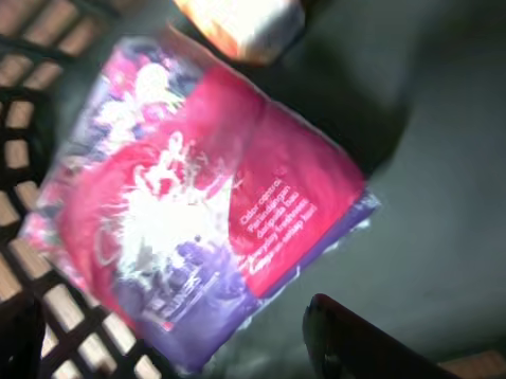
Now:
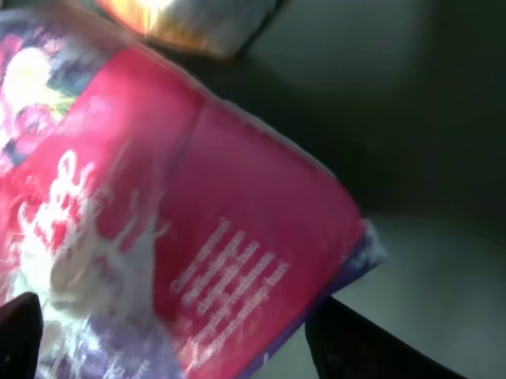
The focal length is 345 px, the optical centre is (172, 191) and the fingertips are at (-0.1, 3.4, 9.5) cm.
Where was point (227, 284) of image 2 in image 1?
[276, 219]
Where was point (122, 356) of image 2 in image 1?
[200, 269]
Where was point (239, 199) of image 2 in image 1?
[288, 165]
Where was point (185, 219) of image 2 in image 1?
[253, 177]
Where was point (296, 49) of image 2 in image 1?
[316, 57]
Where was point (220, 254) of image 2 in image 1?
[274, 200]
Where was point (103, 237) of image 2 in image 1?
[196, 189]
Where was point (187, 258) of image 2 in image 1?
[252, 202]
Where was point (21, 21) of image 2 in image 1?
[147, 45]
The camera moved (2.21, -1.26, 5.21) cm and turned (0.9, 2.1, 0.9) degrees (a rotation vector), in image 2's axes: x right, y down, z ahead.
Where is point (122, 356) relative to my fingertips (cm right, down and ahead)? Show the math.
Match in image 1: (200, 269)
Lens distortion: small
Corrected for the turn = (200, 269) rotated by (-0.9, -2.1, -0.9) degrees = (189, 274)
Parallax in y = 274 - 356 = -82 px
Pixels from centre = 274 - 191 = 83 px
Depth = (focal length × move down - pixels from centre × move ahead) / parallax = (345 × (-1.26) - 83 × 5.21) / (-82) = (-434.7 - 432.43) / (-82) = -867.13 / (-82) = 10.6 cm
Right of the camera = (x - centre x) × depth / focal length = (122 - 172) × 10.6 / 345 = -1.5 cm
Down from the camera = (y - centre y) × depth / focal length = (356 - 191) × 10.6 / 345 = 5.1 cm
Offset = (right, down, depth) - fingertips = (-1.5, 5.1, 10.6) - (-0.1, 3.4, 9.5) = (-1.4, 1.7, 1.1) cm
Between the fingers? no
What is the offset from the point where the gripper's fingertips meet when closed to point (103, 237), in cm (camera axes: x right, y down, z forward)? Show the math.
Match in image 1: (196, 189)
Lens distortion: small
Corrected for the turn = (196, 189) rotated by (-0.9, -2.1, -0.9) degrees = (183, 194)
Parallax in x = 183 - 103 = 80 px
Pixels from centre = 183 - 172 = 11 px
Depth = (focal length × move right - pixels from centre × move ahead) / parallax = (345 × 2.21 - 11 × 5.21) / 80 = (762.45 - 57.31) / 80 = 705.14 / 80 = 8.8 cm
Right of the camera = (x - centre x) × depth / focal length = (103 - 172) × 8.8 / 345 = -1.8 cm
Down from the camera = (y - centre y) × depth / focal length = (237 - 191) × 8.8 / 345 = 1.2 cm
Offset = (right, down, depth) - fingertips = (-1.8, 1.2, 8.8) - (-0.1, 3.4, 9.5) = (-1.7, -2.2, -0.7) cm
Between the fingers? no
